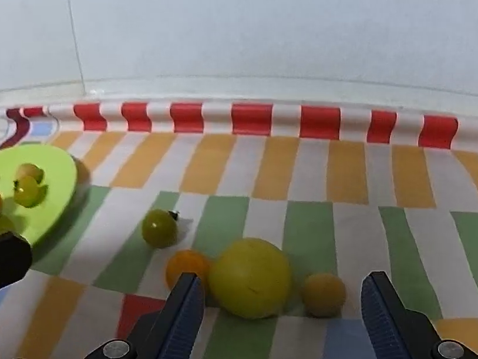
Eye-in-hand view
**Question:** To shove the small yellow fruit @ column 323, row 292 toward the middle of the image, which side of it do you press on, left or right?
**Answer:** Right.

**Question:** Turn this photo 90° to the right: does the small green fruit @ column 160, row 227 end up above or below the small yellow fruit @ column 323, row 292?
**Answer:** Above.

